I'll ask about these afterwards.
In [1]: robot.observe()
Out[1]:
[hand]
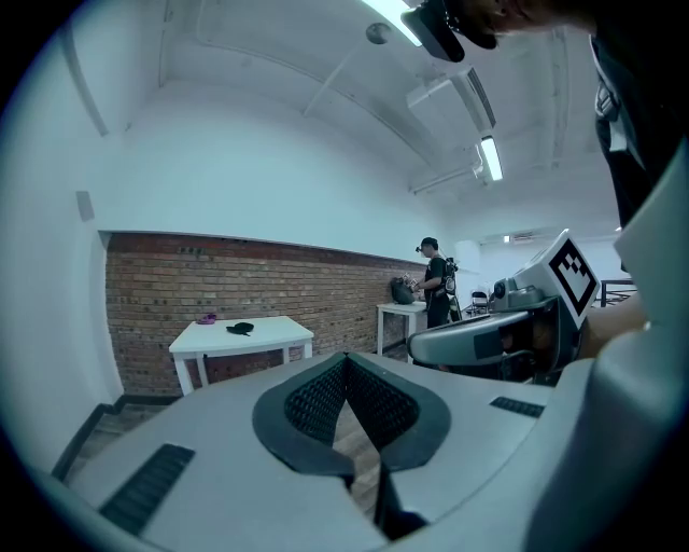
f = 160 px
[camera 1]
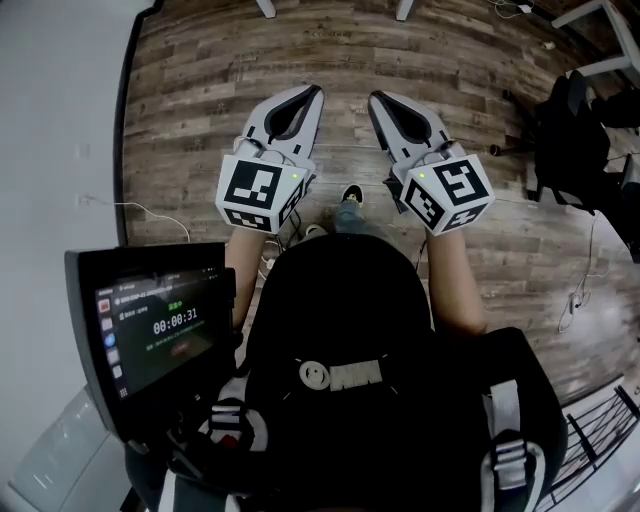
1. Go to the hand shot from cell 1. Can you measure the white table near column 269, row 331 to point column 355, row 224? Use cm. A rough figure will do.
about 145 centimetres
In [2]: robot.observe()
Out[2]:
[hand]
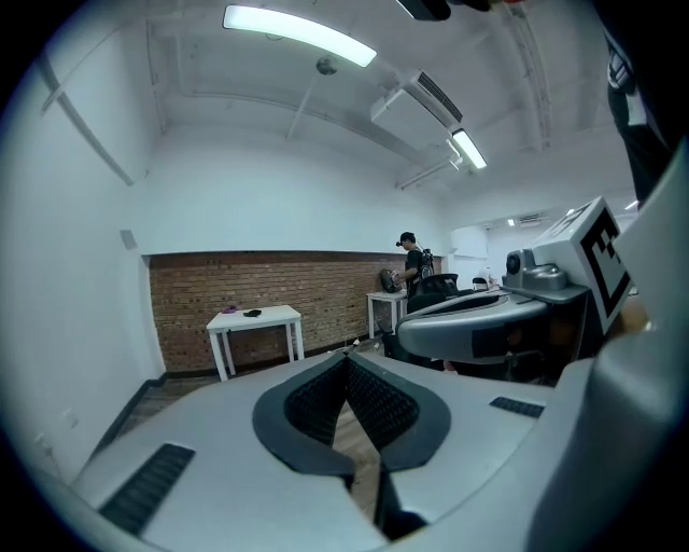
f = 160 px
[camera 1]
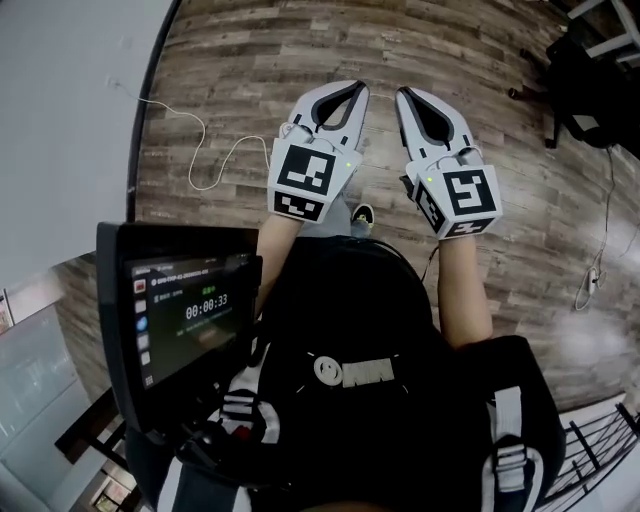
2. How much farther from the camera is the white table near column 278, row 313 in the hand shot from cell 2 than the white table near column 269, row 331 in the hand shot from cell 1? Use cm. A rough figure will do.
56 centimetres
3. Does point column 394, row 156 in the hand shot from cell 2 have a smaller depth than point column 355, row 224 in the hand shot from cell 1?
nope
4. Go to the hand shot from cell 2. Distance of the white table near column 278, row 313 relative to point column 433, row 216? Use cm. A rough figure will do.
about 383 centimetres
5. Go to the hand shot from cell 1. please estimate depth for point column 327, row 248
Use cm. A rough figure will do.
about 165 centimetres
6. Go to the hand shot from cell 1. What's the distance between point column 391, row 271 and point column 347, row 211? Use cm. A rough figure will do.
about 109 centimetres
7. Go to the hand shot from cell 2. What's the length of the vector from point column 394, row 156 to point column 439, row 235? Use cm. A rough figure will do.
about 213 centimetres
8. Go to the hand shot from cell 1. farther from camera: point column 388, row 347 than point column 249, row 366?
yep
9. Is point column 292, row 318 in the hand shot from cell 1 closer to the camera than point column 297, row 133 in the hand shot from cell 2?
yep
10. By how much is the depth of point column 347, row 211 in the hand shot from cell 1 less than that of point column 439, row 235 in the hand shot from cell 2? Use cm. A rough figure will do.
171 centimetres
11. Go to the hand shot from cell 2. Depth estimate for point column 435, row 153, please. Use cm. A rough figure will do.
about 204 centimetres
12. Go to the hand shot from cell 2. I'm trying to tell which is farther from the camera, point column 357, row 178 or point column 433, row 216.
point column 433, row 216
